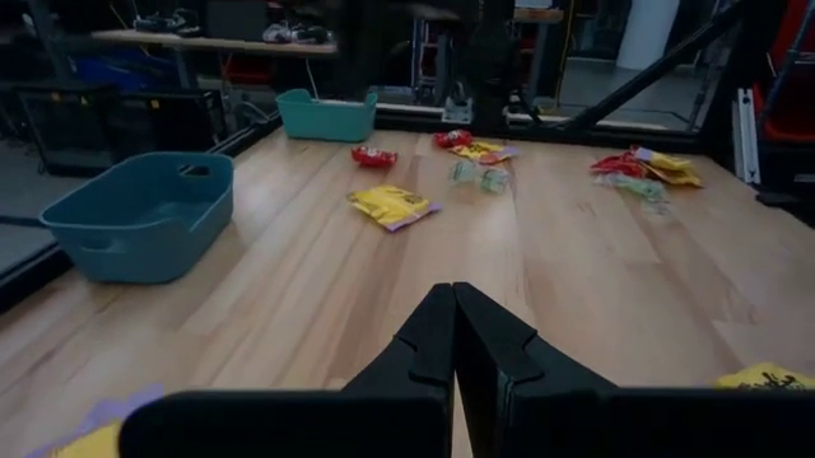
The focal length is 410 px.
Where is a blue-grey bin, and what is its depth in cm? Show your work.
Pixel: (120, 216)
Edge pixels: (75, 264), (232, 170)
Span in pixels = sqrt((232 - 75)^2 + (264 - 170)^2) = 183 px
Real span ≈ 16.0 cm
Distance = focal length * real span / span in pixels = 410 * 16.0 / 183 = 35.8 cm
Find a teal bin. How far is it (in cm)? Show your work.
Pixel: (318, 120)
Edge pixels: (281, 113), (374, 118)
Span in pixels = sqrt((374 - 281)^2 + (118 - 113)^2) = 93 px
Real span ≈ 14.5 cm
Distance = focal length * real span / span in pixels = 410 * 14.5 / 93 = 63.9 cm
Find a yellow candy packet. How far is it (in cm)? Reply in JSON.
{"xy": [386, 202], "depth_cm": 46.1}
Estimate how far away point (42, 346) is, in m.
0.272
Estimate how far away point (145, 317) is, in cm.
30.0
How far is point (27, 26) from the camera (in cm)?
271.8
